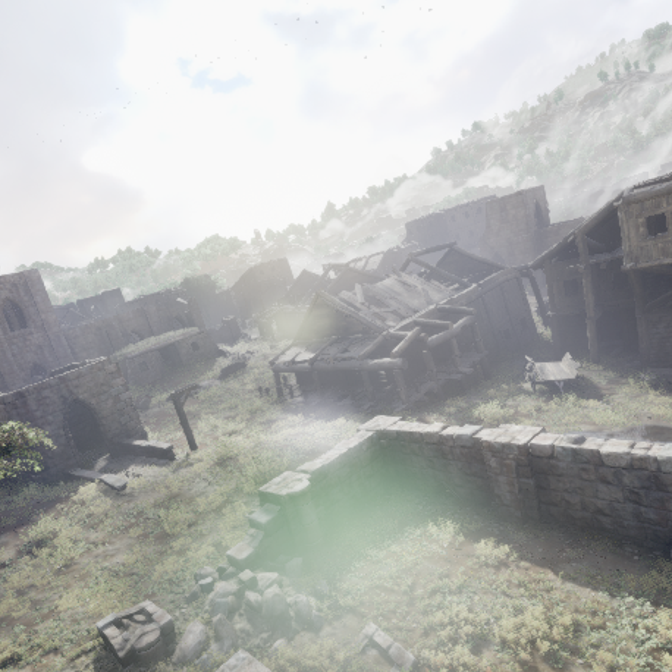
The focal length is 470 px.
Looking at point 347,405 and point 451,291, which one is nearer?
point 347,405

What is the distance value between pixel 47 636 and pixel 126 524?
5348 millimetres

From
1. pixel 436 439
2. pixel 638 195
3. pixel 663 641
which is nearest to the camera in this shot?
pixel 663 641

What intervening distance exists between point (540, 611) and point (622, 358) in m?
20.9

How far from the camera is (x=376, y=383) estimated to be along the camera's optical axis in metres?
28.5

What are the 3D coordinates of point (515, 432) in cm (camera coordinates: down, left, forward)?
(285, -516, 1387)

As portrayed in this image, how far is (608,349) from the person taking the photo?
30.3 metres

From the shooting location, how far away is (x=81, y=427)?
28.4 m

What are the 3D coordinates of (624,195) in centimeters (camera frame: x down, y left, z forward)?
(-599, -1251, 2218)

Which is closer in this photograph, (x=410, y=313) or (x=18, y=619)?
(x=18, y=619)

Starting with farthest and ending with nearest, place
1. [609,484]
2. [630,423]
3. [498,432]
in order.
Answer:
1. [630,423]
2. [498,432]
3. [609,484]

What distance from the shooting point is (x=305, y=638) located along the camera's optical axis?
33.1 ft

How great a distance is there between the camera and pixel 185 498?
17.7 metres

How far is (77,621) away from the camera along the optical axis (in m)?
11.7

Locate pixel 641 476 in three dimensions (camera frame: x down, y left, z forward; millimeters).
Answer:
(3364, -7172, 11433)

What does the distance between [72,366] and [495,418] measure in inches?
972

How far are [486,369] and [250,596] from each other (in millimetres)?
21058

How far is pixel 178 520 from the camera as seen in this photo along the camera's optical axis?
16303mm

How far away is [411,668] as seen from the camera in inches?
332

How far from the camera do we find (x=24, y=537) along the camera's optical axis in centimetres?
1621

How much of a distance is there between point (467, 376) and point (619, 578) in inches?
787

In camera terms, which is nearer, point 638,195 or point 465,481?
point 465,481

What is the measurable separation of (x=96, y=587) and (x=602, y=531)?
13906mm
